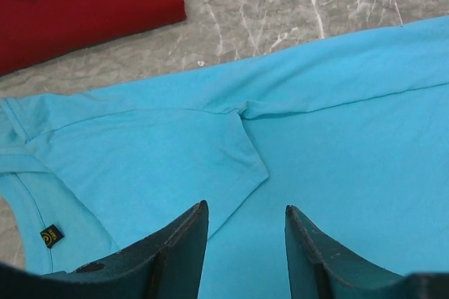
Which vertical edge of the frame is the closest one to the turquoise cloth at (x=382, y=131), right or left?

Right.

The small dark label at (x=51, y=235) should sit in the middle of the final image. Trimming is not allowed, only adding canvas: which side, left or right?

Left.

